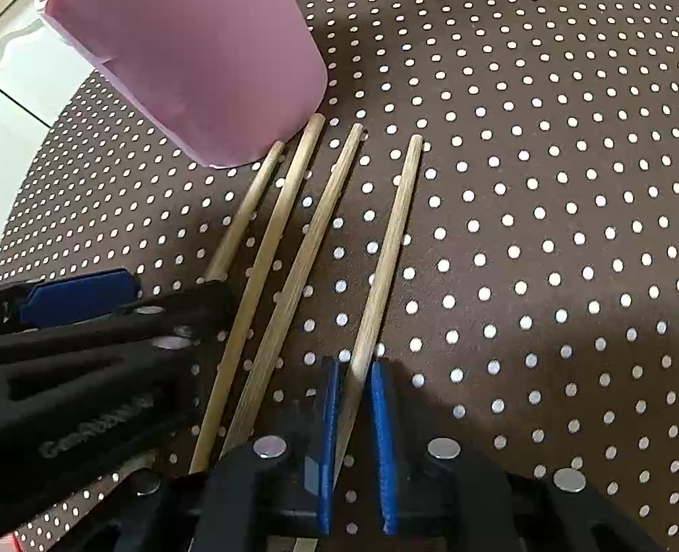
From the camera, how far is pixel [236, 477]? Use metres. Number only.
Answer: 0.070
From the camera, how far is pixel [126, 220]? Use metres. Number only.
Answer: 0.176
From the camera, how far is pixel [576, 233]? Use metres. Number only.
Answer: 0.114
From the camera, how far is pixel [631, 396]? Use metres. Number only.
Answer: 0.094
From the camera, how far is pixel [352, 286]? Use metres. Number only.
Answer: 0.132
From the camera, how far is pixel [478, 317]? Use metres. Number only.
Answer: 0.116
